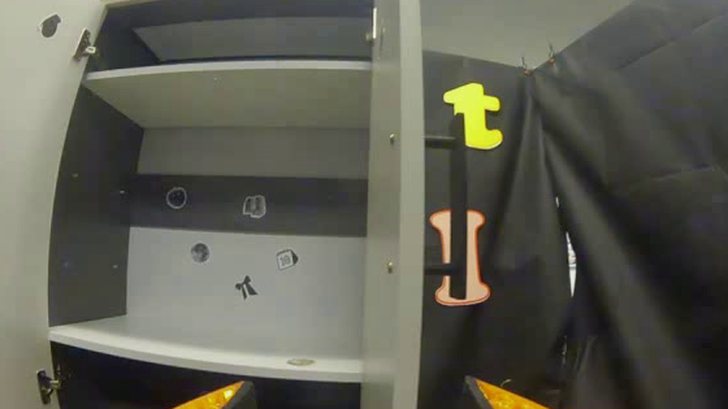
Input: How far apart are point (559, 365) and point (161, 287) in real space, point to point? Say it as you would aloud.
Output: one hundred six centimetres
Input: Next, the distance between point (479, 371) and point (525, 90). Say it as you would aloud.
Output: one hundred five centimetres
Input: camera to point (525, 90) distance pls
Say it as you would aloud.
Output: one hundred thirty-three centimetres
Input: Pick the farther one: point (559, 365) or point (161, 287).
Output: point (559, 365)
